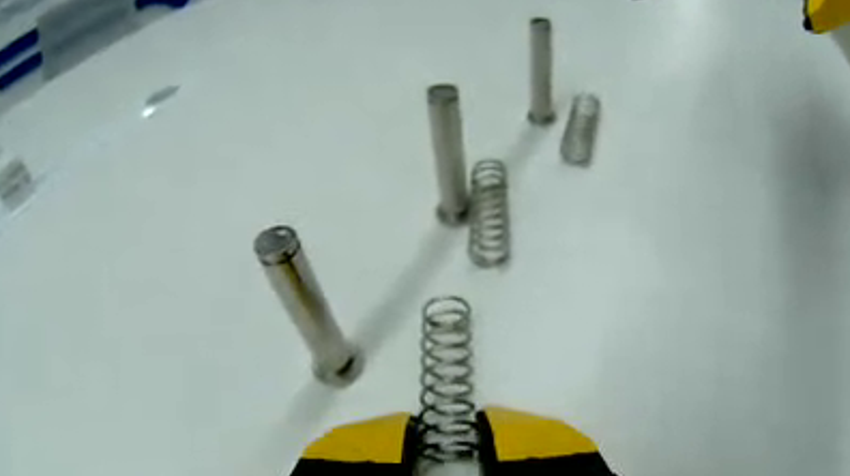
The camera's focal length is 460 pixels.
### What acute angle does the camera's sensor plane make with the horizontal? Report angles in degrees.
47

